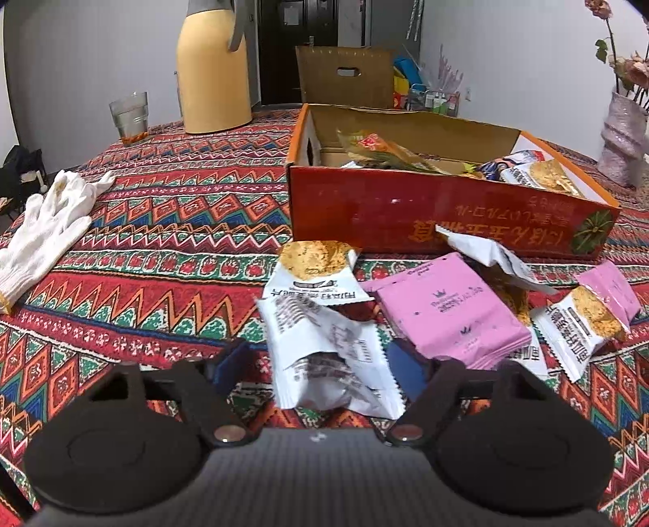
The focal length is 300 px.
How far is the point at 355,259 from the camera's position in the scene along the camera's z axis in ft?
0.67

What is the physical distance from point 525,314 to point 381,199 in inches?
4.82

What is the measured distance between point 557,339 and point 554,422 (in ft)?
0.48

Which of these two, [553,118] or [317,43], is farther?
[317,43]

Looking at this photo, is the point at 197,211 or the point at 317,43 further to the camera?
the point at 317,43

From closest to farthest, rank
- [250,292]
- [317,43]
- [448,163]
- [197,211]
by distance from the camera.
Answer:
1. [250,292]
2. [197,211]
3. [448,163]
4. [317,43]

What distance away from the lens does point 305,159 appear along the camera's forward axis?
236 millimetres

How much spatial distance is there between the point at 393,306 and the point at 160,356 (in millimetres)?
138

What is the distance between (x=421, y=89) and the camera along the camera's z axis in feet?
6.45

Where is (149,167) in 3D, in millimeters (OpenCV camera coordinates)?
(-254, -154, 382)

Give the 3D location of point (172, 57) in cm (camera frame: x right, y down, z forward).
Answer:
(-128.0, -186.1, 192.6)

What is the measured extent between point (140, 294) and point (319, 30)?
480.3 cm

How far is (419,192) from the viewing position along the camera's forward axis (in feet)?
0.61

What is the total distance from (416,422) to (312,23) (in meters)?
4.92

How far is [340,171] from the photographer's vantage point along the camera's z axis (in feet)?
0.59

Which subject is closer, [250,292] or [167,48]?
[250,292]

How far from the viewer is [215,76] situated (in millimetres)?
434

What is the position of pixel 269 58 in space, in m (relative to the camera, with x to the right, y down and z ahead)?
(-0.762, -3.203, 3.702)

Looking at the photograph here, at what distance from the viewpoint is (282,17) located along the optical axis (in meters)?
3.26

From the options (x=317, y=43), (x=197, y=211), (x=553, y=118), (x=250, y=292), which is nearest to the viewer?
(x=250, y=292)

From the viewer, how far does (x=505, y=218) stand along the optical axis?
7.77 inches

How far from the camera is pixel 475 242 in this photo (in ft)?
0.56

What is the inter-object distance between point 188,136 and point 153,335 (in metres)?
0.47
